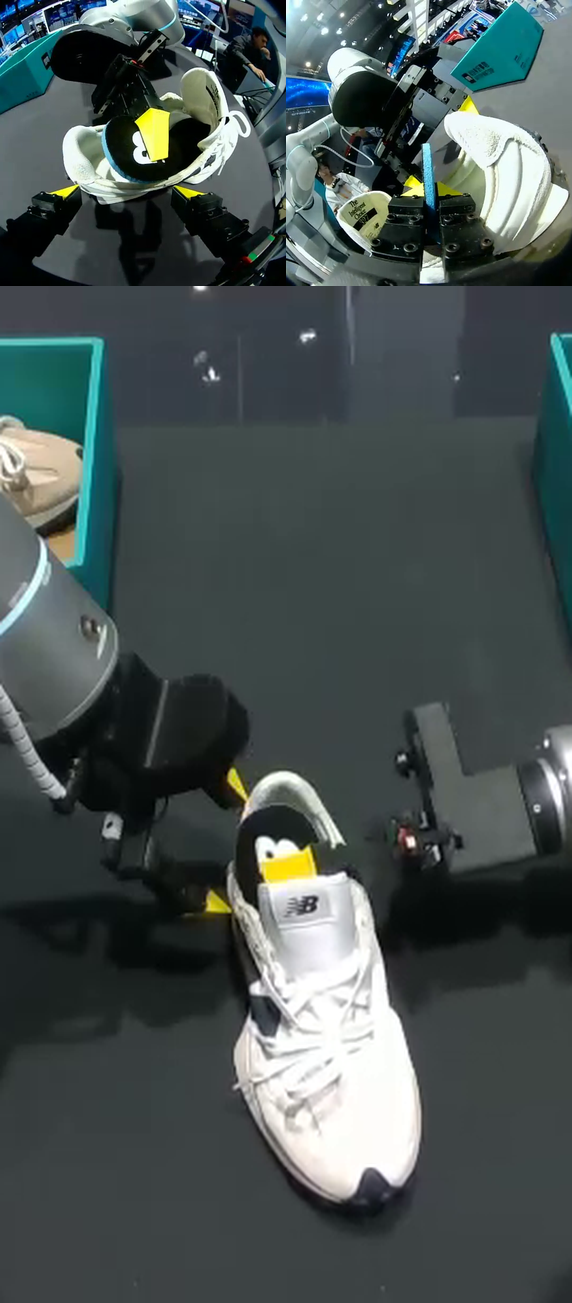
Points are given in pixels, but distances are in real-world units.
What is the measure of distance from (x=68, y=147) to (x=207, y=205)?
110 mm

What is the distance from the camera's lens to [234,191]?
0.188m

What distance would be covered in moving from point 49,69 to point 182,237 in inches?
22.09

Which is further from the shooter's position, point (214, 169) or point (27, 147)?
point (27, 147)

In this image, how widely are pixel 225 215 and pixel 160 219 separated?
0.133m

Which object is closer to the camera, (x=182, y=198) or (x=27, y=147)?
(x=182, y=198)

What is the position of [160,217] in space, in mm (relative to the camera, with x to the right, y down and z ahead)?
(29, 112, 167)

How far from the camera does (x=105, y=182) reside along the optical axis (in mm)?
102

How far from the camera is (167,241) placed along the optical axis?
14.8 centimetres

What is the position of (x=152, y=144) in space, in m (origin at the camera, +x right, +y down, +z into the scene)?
(0.008, 0.001, 0.097)

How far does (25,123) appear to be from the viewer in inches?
8.77

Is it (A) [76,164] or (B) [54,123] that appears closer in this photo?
(A) [76,164]

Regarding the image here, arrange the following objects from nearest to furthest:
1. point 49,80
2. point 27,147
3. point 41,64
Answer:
point 27,147, point 41,64, point 49,80

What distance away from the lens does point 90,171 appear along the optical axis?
0.098m

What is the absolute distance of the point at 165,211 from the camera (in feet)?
0.561

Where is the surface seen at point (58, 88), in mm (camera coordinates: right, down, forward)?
(-243, -162, 284)

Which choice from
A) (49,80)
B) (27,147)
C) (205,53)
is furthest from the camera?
(205,53)

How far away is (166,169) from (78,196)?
0.082 metres

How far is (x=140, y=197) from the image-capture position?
0.179 metres

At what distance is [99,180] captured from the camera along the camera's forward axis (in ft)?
0.330

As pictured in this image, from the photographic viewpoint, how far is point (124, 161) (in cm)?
8.9

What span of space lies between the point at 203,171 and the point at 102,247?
0.188 metres

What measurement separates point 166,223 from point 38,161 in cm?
26.0
